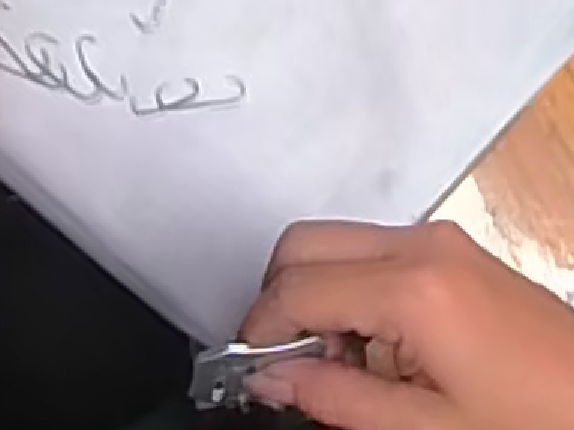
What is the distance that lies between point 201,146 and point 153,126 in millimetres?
25

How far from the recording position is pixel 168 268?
53.1cm

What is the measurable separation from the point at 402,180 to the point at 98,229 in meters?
0.15

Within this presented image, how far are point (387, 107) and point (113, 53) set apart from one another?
137 millimetres

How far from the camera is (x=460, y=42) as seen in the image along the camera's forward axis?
0.54 meters

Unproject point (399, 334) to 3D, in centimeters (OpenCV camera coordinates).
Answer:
(3.2, 3.4, 30.2)

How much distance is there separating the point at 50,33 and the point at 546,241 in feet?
1.15

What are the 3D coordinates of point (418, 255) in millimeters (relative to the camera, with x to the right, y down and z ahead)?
(39, 12, 310)

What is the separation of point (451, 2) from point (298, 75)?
0.281 ft

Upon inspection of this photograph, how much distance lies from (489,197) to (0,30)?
0.33 meters

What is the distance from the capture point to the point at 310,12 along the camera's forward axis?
540mm

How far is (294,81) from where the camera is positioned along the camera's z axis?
1.758 ft

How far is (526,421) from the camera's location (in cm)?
30.6

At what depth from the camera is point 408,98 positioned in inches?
21.07

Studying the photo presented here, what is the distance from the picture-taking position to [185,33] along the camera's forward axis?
0.54 m

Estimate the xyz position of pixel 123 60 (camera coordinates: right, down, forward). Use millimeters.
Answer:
(-79, -75, 535)

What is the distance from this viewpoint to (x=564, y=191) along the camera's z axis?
0.71m

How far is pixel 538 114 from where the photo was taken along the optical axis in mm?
705
